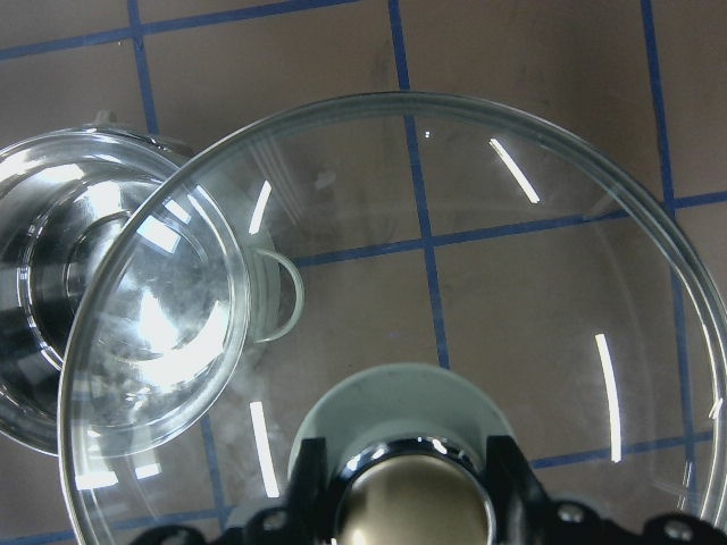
**Question:** Next, the distance between the spot at (473, 412) and the spot at (52, 393). Report lengths in cm. Answer in JSON.
**Answer:** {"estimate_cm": 40.6}

**Question:** distance from the spot at (519, 519) to the spot at (332, 33), in cm? Answer in JSON.
**Answer:** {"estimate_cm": 46.5}

**Question:** How much farther away does the spot at (332, 33) sit than the spot at (519, 519), in cm? Answer in JSON.
**Answer:** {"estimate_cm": 36.4}

**Question:** The spot at (340, 28) to the spot at (644, 376), how far, in cm? Answer in JSON.
**Answer:** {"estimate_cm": 43.4}

**Question:** Which of the spot at (52, 393) or the spot at (644, 376) is the shorter distance from the camera? Answer in JSON.
**Answer:** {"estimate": "spot at (52, 393)"}

**Question:** What depth does the camera see the spot at (222, 487) at, in cm? Answer in JSON.
**Answer:** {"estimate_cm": 48.0}

**Question:** how far away is the spot at (340, 28) from the camera in this shot
Report lengths in cm. Answer in JSON.
**Answer:** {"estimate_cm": 48.9}

